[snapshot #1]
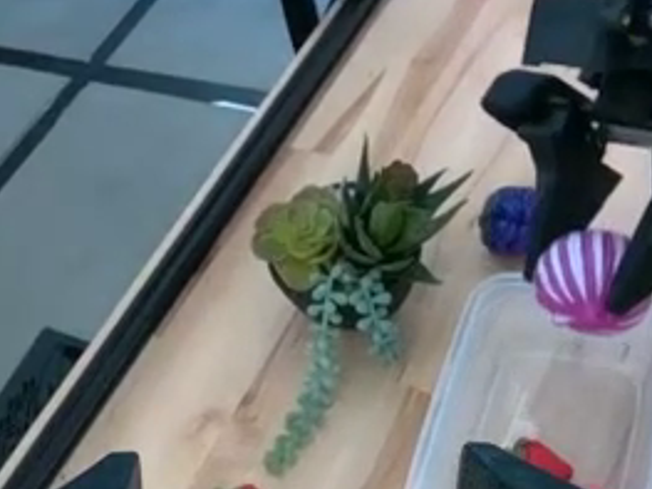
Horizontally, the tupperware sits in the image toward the right.
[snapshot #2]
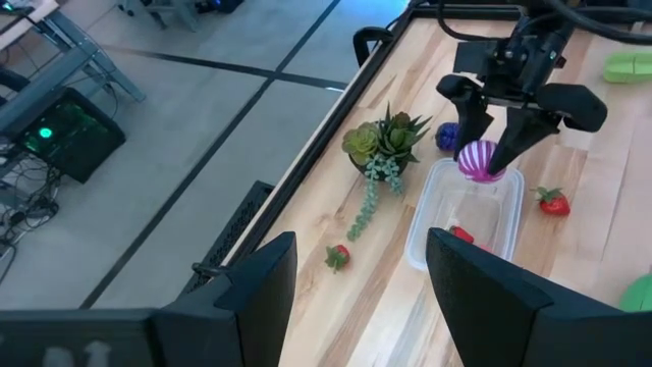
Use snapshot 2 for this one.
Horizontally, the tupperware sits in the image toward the right.
